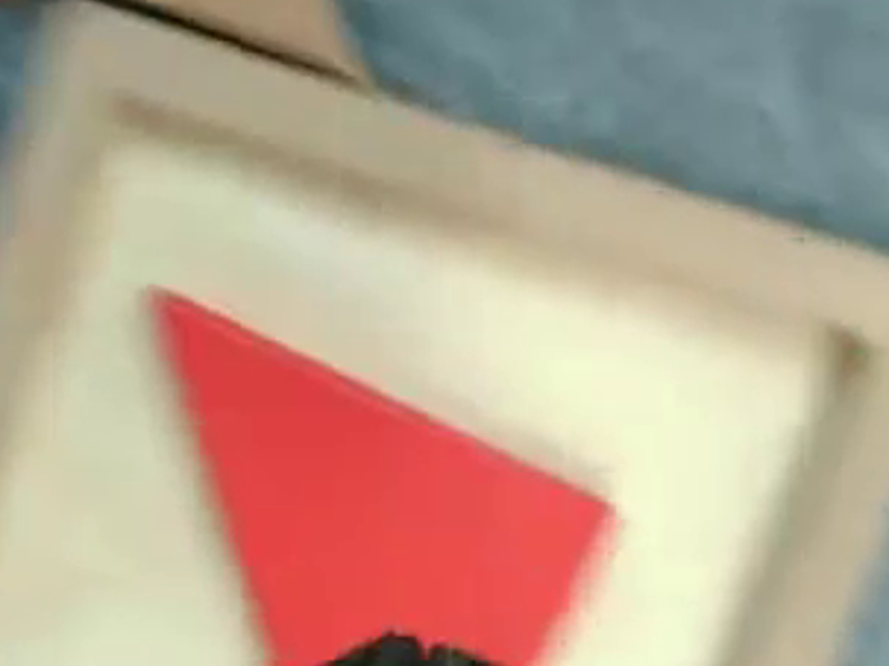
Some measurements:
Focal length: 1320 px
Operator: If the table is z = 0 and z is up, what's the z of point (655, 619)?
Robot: 0 millimetres
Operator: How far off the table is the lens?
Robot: 176 millimetres
